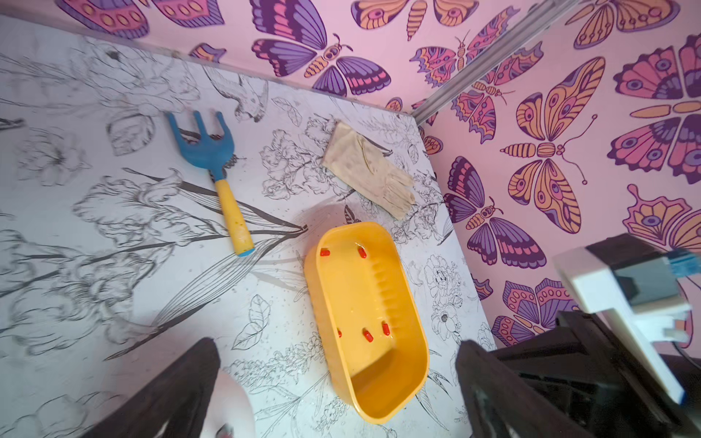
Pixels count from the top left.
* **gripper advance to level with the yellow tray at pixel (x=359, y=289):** 271 mm
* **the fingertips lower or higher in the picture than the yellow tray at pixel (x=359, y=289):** Lower
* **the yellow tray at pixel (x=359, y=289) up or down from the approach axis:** Down
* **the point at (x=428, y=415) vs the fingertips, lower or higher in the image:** Lower
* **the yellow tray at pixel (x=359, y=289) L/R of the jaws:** Right
